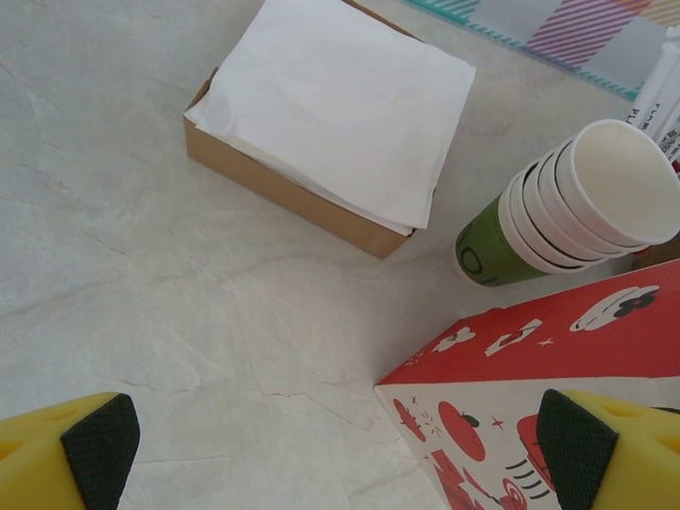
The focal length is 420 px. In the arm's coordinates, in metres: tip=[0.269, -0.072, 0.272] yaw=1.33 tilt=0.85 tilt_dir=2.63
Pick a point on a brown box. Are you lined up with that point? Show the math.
Brown box: pixel (369, 236)
Spot straight below the gripper: (240, 414)
Gap right in the image ≈ 0.097 m
Gap up in the image ≈ 0.144 m
Image right, in the arm's axes = (cos(yaw), sin(yaw)) = (cos(1.33), sin(1.33)) = (0.238, 0.971)
Image up, in the arm's axes = (-sin(yaw), cos(yaw)) = (-0.971, 0.238)
Move = gap right × image right + gap up × image up = 0.097 × (0.238, 0.971) + 0.144 × (-0.971, 0.238) = (-0.117, 0.128) m
New position = tip + move = (0.269, -0.072) + (-0.117, 0.128) = (0.152, 0.056) m
Length of the move = √((-0.117)² + 0.128²) = 0.173 m
Lined up (within 0.02 m)? 0.173 ≥ 0.02, so no
